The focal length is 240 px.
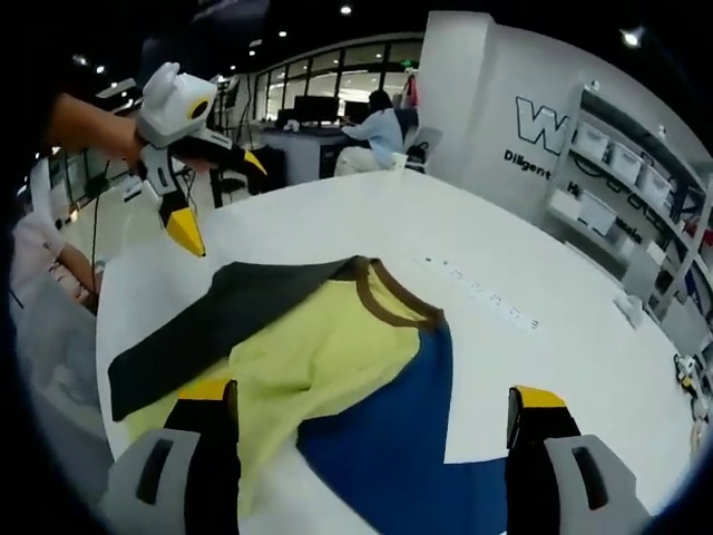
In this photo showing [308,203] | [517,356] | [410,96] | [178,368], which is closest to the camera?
[178,368]

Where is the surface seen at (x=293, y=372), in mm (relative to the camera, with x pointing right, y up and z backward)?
(-77, -95, -217)

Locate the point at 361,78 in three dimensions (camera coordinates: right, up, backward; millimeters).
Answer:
(-130, 3295, -2836)

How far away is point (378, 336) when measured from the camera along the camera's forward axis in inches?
10.98

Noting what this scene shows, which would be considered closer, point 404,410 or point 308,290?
point 404,410

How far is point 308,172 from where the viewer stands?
206.8 cm

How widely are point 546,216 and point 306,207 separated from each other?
7.320 ft

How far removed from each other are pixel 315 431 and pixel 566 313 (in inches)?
19.47

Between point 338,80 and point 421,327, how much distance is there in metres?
4.61

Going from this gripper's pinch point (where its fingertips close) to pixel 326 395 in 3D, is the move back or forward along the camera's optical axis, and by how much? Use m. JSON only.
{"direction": "forward", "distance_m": 0.056}

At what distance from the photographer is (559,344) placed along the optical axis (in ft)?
0.96

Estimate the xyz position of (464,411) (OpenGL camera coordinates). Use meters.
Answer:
(0.103, -0.144, -0.212)

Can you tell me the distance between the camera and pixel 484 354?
275 mm

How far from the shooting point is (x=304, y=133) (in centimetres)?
192.8

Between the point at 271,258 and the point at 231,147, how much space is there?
7.76 inches

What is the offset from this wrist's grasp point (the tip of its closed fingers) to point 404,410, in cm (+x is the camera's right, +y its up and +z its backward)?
(2.4, -7.6, -8.0)

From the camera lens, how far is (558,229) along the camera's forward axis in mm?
1680

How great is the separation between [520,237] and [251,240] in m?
0.71

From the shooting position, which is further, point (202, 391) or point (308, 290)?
point (308, 290)

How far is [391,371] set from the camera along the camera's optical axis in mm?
221

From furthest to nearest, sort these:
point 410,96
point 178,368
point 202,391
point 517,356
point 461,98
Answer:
point 410,96 → point 461,98 → point 517,356 → point 178,368 → point 202,391

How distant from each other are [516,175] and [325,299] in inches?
97.28

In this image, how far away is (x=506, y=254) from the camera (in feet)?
1.63

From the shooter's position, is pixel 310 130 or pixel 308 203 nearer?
pixel 308 203

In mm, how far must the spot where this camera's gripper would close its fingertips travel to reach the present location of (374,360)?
127

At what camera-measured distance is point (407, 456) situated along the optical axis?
0.559ft

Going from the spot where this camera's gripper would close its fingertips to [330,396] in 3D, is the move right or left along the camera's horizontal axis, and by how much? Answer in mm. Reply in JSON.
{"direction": "left", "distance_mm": 45}
